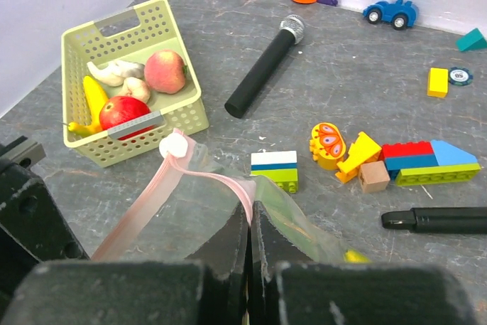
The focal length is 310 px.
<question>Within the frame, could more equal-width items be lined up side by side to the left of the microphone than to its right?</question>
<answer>yes</answer>
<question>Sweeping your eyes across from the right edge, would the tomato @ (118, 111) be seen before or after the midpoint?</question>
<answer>after</answer>
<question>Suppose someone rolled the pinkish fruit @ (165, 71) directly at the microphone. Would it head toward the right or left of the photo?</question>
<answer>right</answer>
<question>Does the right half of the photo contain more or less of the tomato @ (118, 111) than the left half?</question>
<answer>less</answer>
